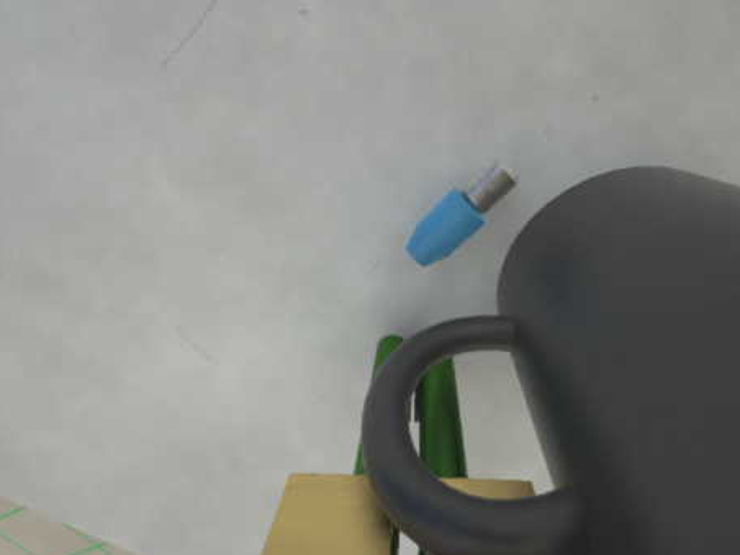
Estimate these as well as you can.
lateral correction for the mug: 3.4 centimetres to the right
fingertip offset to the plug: 1.3 centimetres to the right, 5.6 centimetres up, 1.0 centimetres back
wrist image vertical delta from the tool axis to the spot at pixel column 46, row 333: 0.8 centimetres up
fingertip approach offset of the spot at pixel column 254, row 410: 0.6 centimetres
